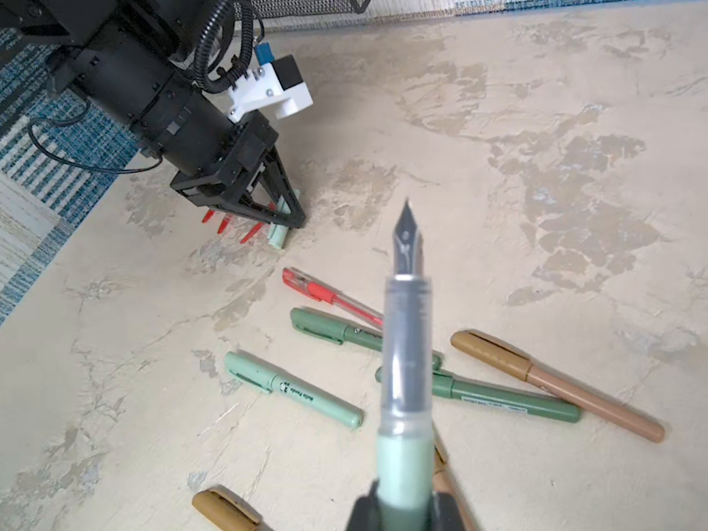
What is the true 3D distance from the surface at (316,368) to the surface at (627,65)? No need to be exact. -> approximately 0.38 m
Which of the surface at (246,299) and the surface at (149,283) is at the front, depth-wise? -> the surface at (246,299)
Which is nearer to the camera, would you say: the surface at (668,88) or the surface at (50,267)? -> the surface at (668,88)
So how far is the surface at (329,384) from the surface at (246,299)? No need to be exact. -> approximately 0.13 m
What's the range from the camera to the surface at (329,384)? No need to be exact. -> approximately 0.36 m
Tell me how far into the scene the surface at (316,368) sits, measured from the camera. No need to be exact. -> approximately 0.37 m
